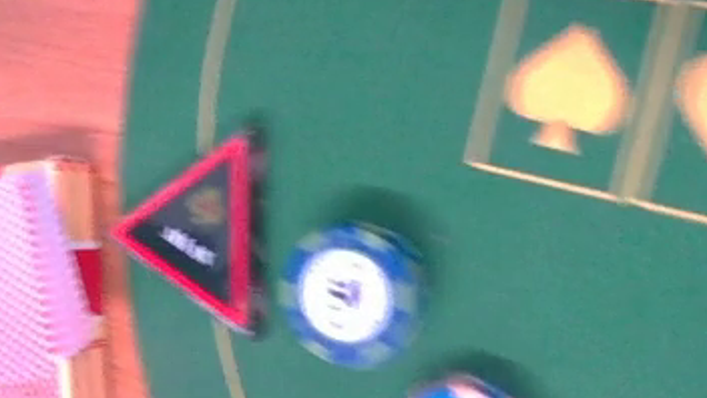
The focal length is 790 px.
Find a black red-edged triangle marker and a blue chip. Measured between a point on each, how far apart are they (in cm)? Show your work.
Black red-edged triangle marker: at (195, 232), depth ≈ 25.6 cm
Blue chip: at (352, 276), depth ≈ 22.6 cm
Difference across the image ≈ 5.1 cm
Depth difference = 25.6 − 22.6 = 3.0 cm
Straight-line distance = √(difference across the image² + depth difference²) = √(5.1² + 3.0²) = 5.9 cm
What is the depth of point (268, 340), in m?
0.26
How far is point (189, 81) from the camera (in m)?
0.27
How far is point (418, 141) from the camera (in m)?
0.24
